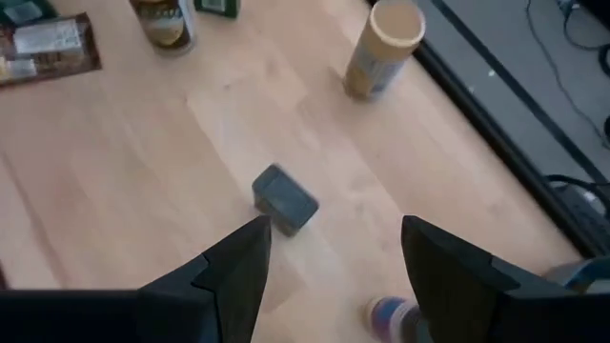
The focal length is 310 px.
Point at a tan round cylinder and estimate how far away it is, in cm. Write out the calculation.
Pixel: (395, 28)
Edges: (360, 39), (405, 58)
Size in pixels = √((405 - 360)² + (58 - 39)²) = 49 px
True size ≈ 5.2 cm
Distance = focal length × true size / size in pixels = 310 × 5.2 / 49 = 32.9 cm
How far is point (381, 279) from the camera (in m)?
0.336
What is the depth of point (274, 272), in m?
0.324
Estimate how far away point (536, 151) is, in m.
1.395
